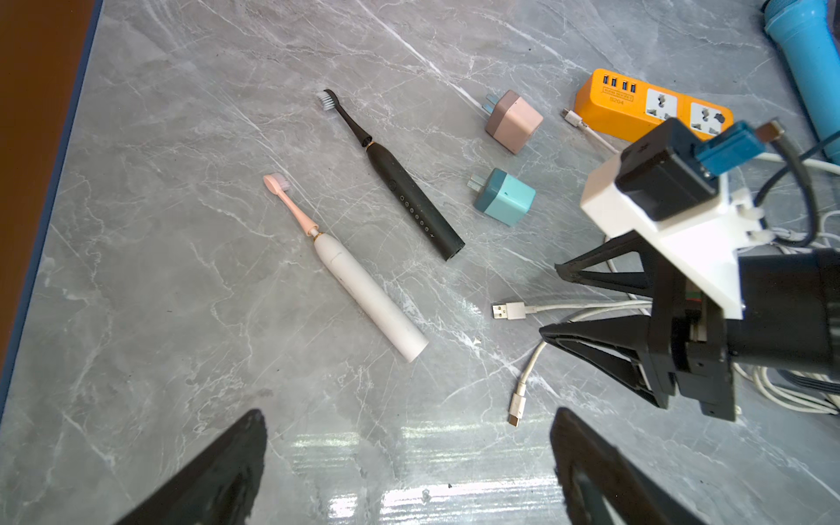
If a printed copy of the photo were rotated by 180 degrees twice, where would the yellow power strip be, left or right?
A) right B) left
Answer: A
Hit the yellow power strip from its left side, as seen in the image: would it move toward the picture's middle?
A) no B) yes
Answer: A
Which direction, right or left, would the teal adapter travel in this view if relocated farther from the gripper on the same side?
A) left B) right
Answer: B
